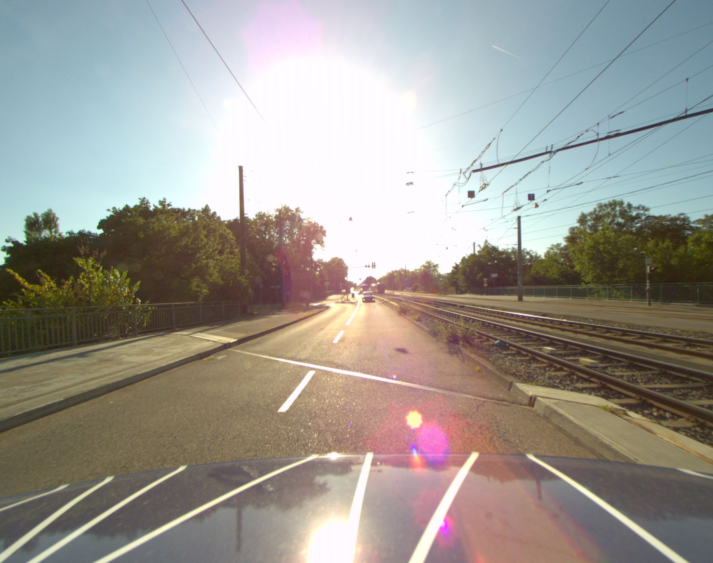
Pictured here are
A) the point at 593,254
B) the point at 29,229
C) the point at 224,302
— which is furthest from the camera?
the point at 29,229

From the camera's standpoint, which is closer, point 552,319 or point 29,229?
point 552,319

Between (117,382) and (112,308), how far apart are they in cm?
774

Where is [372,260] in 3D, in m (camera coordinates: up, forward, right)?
(3.26, 50.09, 2.68)

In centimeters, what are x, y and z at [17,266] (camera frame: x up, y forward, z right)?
(79, 1931, -1985)

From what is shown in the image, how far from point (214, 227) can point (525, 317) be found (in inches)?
1154

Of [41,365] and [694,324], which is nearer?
[41,365]

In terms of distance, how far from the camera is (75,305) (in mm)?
11792

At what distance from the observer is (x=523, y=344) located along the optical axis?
8955 millimetres

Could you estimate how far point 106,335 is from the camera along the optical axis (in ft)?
38.3

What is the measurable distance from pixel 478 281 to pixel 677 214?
30.0 meters

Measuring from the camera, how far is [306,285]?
5941 cm

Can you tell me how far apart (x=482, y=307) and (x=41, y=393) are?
2482 centimetres

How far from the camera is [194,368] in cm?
768

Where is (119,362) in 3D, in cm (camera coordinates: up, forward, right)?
(-202, 789, -583)

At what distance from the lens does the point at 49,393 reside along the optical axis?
543 centimetres

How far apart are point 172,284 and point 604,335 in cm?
2022

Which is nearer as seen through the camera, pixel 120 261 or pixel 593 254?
pixel 120 261

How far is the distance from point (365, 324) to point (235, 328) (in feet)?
21.3

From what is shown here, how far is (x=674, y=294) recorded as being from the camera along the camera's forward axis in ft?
69.1

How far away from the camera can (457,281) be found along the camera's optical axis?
215ft

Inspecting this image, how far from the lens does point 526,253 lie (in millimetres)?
70291

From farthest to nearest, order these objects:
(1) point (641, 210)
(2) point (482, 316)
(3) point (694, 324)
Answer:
1. (1) point (641, 210)
2. (2) point (482, 316)
3. (3) point (694, 324)
